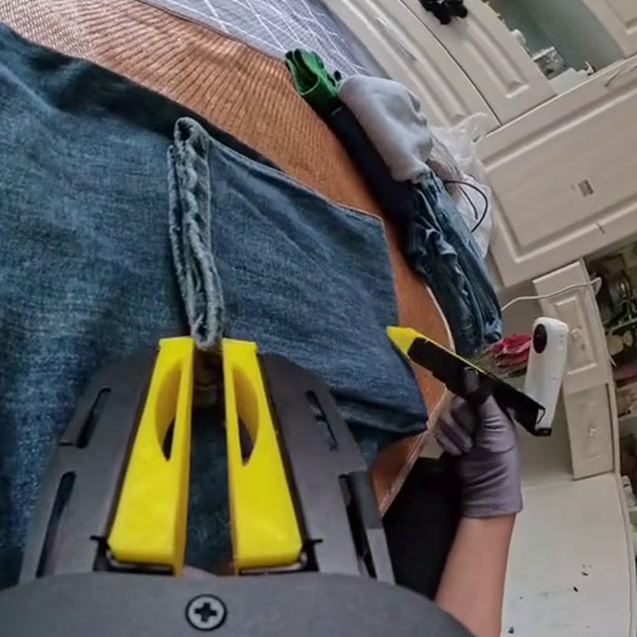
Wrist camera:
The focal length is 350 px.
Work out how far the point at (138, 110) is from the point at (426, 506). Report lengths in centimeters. 62.4
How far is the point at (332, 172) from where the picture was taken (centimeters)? 70.9
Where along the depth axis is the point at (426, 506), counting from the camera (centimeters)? 47.6
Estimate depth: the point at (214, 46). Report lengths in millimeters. 570
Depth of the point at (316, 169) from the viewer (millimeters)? 652
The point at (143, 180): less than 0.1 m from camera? no
